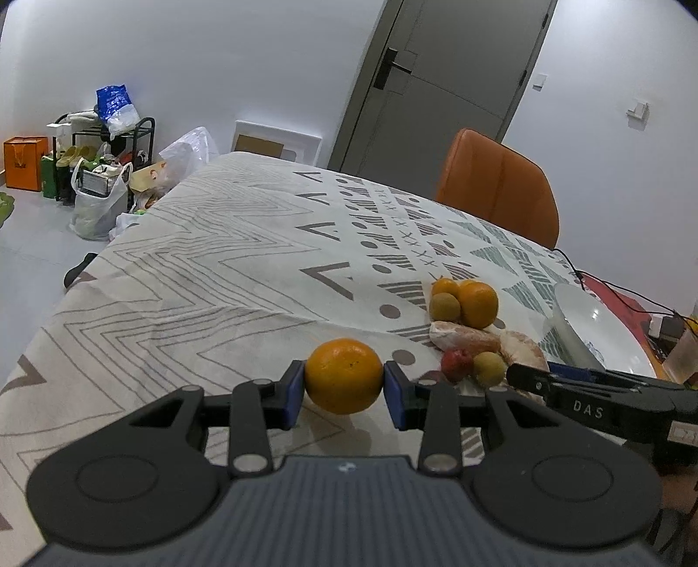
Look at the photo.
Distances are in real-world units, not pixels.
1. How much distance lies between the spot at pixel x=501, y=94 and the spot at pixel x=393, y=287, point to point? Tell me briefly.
Roughly 179.4 centimeters in a straight line.
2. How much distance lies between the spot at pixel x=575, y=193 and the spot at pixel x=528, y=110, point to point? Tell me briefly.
Roughly 64.4 centimeters in a straight line.
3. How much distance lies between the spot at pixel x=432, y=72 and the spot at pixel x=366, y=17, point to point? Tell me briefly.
Roughly 45.3 centimeters in a straight line.
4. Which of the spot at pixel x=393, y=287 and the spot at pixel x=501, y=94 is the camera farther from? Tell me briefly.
The spot at pixel x=501, y=94.
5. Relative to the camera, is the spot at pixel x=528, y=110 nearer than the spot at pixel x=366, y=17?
no
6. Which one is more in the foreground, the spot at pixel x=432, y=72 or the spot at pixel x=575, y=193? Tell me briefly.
The spot at pixel x=575, y=193, it seems.
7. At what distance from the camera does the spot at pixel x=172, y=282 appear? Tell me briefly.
Estimated at 20.4 centimeters.
